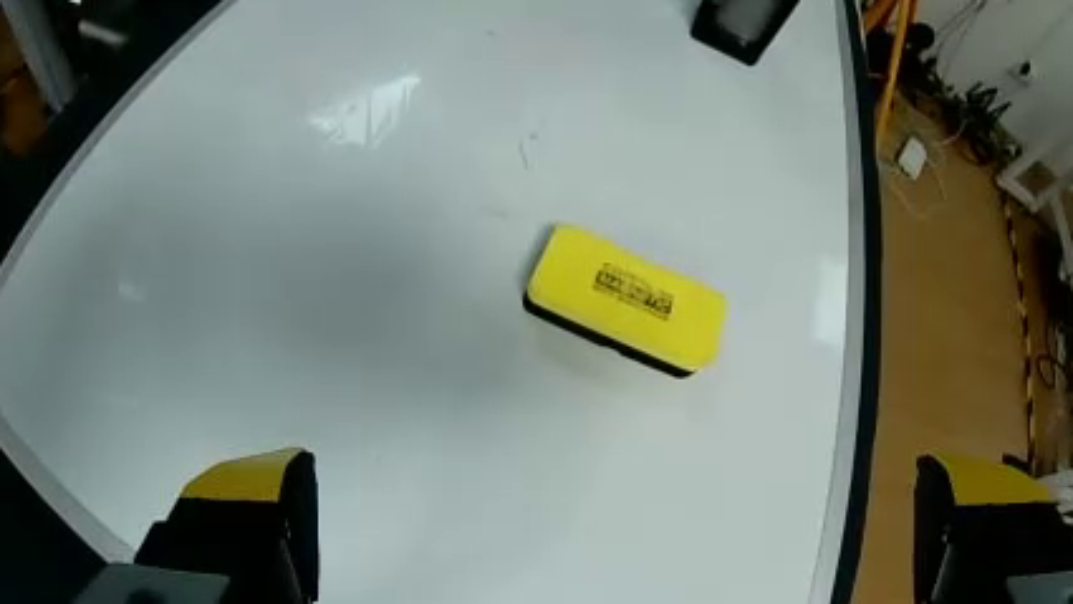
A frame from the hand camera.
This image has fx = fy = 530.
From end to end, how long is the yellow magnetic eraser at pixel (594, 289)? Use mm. 111 millimeters
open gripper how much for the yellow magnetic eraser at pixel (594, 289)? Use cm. 5.1 centimeters
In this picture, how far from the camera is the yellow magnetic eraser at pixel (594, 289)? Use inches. 11.4 inches
